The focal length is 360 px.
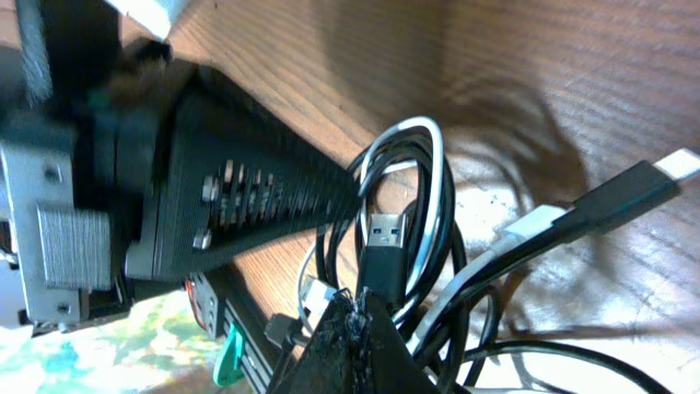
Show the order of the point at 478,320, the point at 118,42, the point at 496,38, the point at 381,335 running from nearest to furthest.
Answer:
the point at 381,335
the point at 118,42
the point at 496,38
the point at 478,320

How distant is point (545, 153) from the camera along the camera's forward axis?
0.13 metres

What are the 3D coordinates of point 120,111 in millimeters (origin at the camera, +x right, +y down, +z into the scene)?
(-59, -22, 91)

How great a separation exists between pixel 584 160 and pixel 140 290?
40.5cm

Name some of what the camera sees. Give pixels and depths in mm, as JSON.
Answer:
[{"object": "black USB plug", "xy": [382, 236], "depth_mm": 117}, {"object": "white-tipped plug", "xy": [677, 165], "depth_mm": 101}]

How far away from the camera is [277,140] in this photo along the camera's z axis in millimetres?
129

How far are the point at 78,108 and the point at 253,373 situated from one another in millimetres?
307

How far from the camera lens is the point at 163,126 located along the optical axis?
0.10 metres

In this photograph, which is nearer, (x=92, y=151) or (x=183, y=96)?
(x=92, y=151)

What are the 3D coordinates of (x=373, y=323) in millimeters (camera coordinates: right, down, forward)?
(6, 27, 75)

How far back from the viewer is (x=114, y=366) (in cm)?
122.3

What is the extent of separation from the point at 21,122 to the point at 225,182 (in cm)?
5.0

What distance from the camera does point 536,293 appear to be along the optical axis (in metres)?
0.14

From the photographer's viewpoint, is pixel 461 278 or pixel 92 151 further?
pixel 461 278

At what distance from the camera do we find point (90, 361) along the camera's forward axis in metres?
1.18

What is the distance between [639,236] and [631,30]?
0.06m

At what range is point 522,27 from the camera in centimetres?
12.5

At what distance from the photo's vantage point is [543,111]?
0.12 meters
